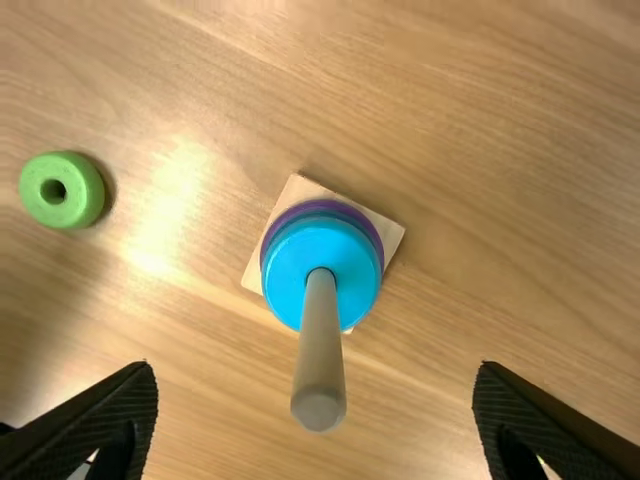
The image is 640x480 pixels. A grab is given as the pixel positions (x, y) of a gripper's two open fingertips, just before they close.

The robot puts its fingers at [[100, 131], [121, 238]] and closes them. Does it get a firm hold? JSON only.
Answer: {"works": false, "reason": "slips"}

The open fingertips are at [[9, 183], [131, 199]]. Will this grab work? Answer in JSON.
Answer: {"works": true}

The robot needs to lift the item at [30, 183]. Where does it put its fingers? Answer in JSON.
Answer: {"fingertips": [[59, 135], [82, 242]]}

